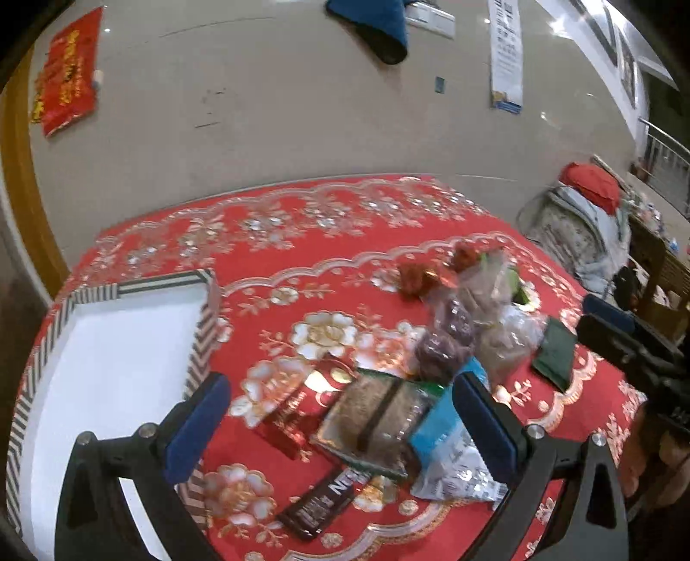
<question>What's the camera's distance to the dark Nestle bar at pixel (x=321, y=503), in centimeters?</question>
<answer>11.9 cm</answer>
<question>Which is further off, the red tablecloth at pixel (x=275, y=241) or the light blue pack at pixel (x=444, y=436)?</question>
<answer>the red tablecloth</answer>
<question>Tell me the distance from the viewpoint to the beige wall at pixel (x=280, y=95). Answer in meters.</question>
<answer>0.410 m</answer>
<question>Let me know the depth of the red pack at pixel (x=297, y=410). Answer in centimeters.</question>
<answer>16.7 cm</answer>
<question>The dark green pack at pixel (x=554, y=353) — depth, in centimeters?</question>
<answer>20.0 cm</answer>
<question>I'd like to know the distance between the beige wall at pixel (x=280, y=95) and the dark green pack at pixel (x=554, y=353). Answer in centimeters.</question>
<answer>61.2 cm</answer>
